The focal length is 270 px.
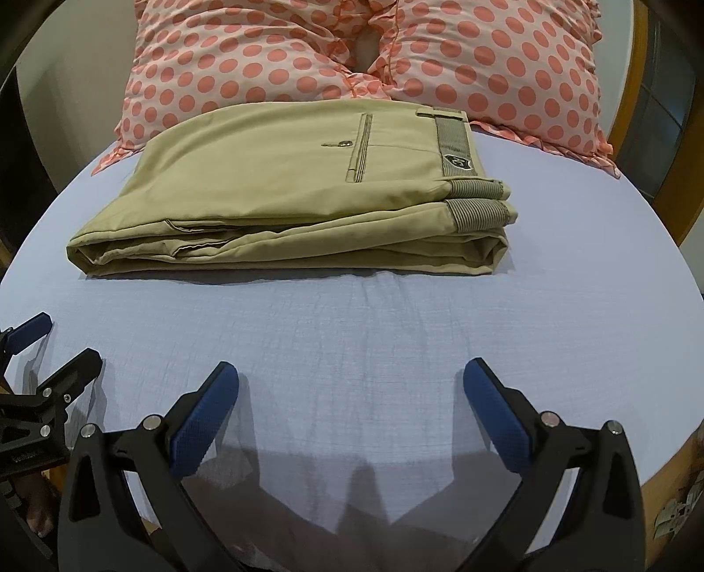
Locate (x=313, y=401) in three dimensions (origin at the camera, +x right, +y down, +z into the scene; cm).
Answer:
(-1.6, 4.9, 10.6)

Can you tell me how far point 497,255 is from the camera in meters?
0.137

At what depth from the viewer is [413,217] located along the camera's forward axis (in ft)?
0.409

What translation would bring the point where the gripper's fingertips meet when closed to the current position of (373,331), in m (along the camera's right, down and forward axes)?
(0.009, -0.015, -0.003)

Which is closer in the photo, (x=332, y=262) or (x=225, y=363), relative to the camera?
(x=225, y=363)

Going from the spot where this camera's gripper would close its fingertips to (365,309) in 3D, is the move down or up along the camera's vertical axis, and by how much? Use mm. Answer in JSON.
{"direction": "up", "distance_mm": 25}

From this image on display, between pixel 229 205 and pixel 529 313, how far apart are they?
0.588ft

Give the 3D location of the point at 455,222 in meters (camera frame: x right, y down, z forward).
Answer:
(0.051, -0.032, 0.125)

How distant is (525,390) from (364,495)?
0.088 meters

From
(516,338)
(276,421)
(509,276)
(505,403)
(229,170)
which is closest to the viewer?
(505,403)

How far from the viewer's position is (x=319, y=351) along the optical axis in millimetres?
120

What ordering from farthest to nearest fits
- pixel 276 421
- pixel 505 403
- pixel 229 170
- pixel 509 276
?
pixel 229 170 > pixel 509 276 > pixel 276 421 > pixel 505 403

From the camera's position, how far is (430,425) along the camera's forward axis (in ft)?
0.325

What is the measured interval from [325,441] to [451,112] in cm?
30.4

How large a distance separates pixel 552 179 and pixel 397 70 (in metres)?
0.248

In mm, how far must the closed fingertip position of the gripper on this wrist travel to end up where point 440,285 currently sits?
61

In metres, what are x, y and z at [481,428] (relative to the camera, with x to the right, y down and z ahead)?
(0.057, 0.062, 0.097)

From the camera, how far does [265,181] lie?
169 mm

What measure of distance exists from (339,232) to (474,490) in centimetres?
13.3

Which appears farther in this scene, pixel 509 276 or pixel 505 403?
pixel 509 276

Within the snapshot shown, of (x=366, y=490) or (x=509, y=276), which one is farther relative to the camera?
(x=509, y=276)

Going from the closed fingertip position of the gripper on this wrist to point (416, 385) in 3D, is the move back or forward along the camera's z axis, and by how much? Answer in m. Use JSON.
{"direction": "back", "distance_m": 0.019}

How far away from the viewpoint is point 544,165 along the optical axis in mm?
250

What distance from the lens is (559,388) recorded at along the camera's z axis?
0.335ft

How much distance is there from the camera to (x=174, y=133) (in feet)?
0.719

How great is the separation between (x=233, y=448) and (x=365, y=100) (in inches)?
12.25

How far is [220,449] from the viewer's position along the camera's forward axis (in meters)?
0.091
